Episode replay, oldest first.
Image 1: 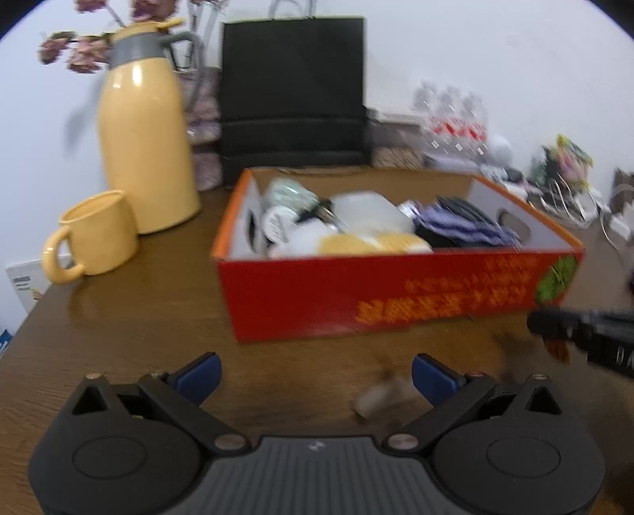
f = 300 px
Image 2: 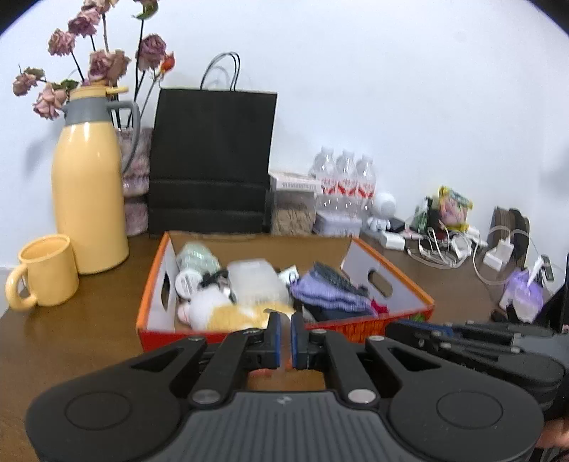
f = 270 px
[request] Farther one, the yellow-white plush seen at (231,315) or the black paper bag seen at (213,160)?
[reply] the black paper bag
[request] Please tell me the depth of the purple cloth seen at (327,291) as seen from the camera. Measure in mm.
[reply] 310 millimeters
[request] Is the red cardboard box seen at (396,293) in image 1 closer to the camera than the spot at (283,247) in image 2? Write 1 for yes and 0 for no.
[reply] 1
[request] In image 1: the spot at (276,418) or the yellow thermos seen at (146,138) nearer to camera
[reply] the spot at (276,418)
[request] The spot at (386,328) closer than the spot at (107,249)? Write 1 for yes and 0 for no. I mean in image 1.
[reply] 1
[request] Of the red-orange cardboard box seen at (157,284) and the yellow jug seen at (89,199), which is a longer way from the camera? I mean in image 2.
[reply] the yellow jug
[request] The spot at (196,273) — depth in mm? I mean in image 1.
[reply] 285 millimeters
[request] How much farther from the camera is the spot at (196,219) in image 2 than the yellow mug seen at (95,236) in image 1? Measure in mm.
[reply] 284 millimeters
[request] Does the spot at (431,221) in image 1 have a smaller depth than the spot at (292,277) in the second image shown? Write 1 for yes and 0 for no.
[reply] 1
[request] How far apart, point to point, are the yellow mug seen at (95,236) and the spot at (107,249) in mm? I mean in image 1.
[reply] 24 millimeters
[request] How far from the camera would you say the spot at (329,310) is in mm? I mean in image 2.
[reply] 291 millimeters
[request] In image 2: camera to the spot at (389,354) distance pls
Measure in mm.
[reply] 80 millimeters
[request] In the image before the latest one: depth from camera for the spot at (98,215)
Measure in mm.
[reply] 255 millimeters
